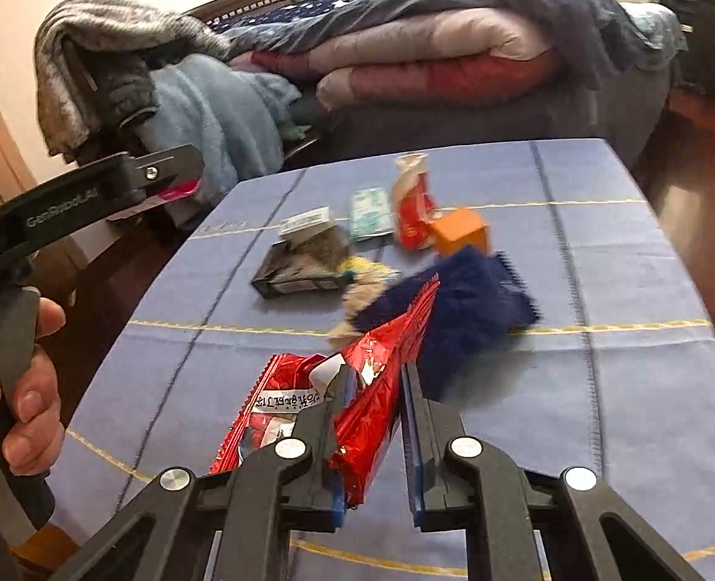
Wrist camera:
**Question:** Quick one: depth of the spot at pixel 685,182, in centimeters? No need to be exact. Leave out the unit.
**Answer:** 96

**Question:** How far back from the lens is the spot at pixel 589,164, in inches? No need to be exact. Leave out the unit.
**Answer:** 14

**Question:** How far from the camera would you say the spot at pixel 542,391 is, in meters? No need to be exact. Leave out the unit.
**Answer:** 0.20

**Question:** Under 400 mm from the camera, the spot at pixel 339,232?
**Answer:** yes

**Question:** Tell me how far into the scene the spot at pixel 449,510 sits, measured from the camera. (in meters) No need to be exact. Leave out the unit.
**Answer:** 0.06

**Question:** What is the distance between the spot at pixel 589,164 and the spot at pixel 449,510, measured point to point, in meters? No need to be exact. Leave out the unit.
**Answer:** 0.42

